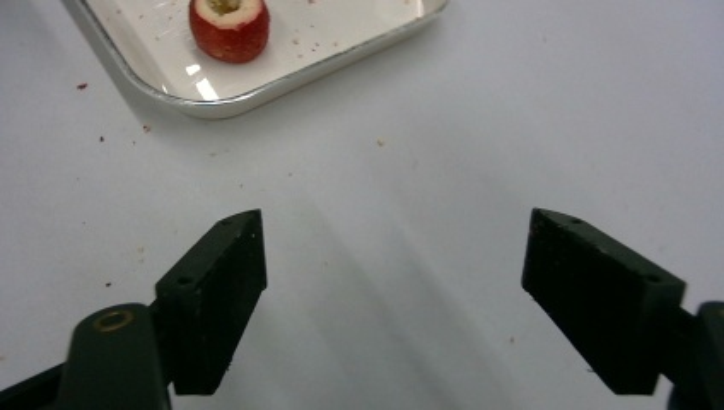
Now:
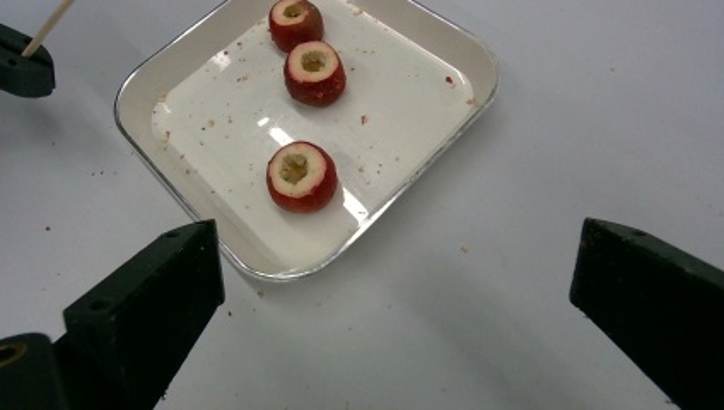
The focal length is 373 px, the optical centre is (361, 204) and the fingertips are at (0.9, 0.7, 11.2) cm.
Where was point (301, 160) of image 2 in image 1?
[235, 1]
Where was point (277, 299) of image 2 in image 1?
[165, 138]
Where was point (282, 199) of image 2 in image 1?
[202, 25]
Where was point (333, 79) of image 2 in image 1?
out of view
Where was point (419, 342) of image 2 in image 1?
[313, 214]
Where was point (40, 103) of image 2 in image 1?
out of view
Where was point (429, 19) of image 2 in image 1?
out of view
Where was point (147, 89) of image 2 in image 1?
out of view
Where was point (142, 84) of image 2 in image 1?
out of view
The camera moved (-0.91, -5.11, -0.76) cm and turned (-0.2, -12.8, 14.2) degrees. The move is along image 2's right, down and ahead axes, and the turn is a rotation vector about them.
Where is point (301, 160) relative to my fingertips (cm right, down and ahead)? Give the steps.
In image 1: (235, 1)
Lens distortion: small
Corrected for the turn = (235, 1) rotated by (0.2, 12.8, -14.2) degrees = (279, 37)
Disparity in y = 37 - 160 = -123 px
Pixels from centre = 37 - 204 = -167 px
Depth = (focal length × move down - pixels from centre × move ahead) / disparity = (373 × (-5.11) - (-167) × (-0.76)) / (-123) = (-1906.03 - 126.92) / (-123) = -2032.95 / (-123) = 16.5 cm
Right of the camera = (x - centre x) × depth / focal length = (301 - 361) × 16.5 / 373 = -2.7 cm
Down from the camera = (y - centre y) × depth / focal length = (160 - 204) × 16.5 / 373 = -1.9 cm
Offset = (right, down, depth) - fingertips = (-2.7, -1.9, 16.5) - (0.9, 0.7, 11.2) = (-3.6, -2.6, 5.3) cm
Would the fingertips close on that exact spot? no
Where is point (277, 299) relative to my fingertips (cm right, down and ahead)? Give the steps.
In image 1: (165, 138)
Lens distortion: small
Corrected for the turn = (165, 138) rotated by (0.2, 12.8, -14.2) degrees = (252, 179)
Disparity in y = 179 - 299 = -120 px
Pixels from centre = 179 - 204 = -25 px
Depth = (focal length × move down - pixels from centre × move ahead) / disparity = (373 × (-5.11) - (-25) × (-0.76)) / (-120) = (-1906.03 - 19) / (-120) = -1925.03 / (-120) = 16.0 cm
Right of the camera = (x - centre x) × depth / focal length = (277 - 361) × 16.0 / 373 = -3.6 cm
Down from the camera = (y - centre y) × depth / focal length = (299 - 204) × 16.0 / 373 = 4.1 cm
Offset = (right, down, depth) - fingertips = (-3.6, 4.1, 16.0) - (0.9, 0.7, 11.2) = (-4.5, 3.4, 4.8) cm
Would the fingertips close on that exact spot? no
